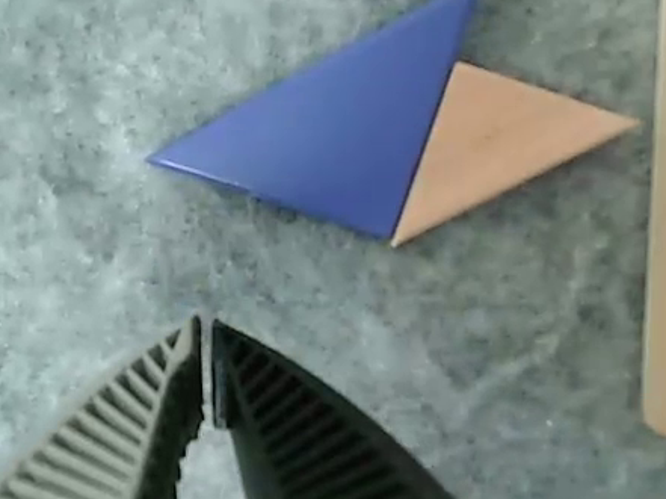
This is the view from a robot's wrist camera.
What's the 3D distance the surface at 53,49 to the plain wood triangle at pixel 494,139?
A. 4 centimetres
B. 8 centimetres
B.

how far apart the surface at 26,59 and the surface at 9,421
A. 4 centimetres
B. 7 centimetres
B.

Tell me how far it is between the blue triangle at pixel 336,124 and the surface at 299,425.
A. 1 centimetre
B. 3 centimetres
C. 5 centimetres
D. 9 centimetres
C.

